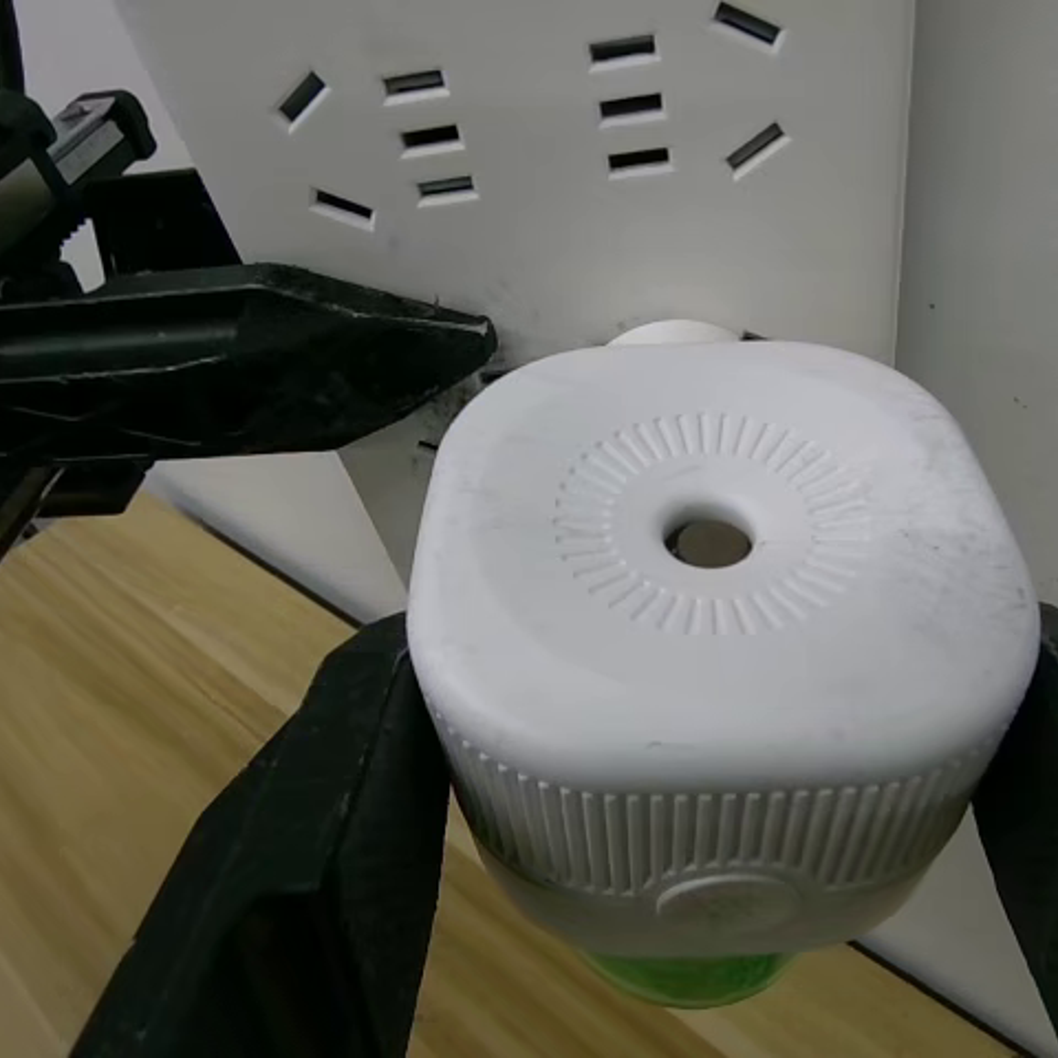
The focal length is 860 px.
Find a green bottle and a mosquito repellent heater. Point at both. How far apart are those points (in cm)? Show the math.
Green bottle: pixel (682, 977), depth ≈ 9.2 cm
Mosquito repellent heater: pixel (719, 605), depth ≈ 7.3 cm
Gap across the image ≈ 4.2 cm
Depth gap = 9.2 - 7.3 = 1.9 cm
Total distance = sqrt(gap across the image^2 + depth gap^2) = sqrt(4.2^2 + 1.9^2) = 4.6 cm
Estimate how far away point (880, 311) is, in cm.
11.7
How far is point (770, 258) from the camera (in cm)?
11.2
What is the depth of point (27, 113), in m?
0.127
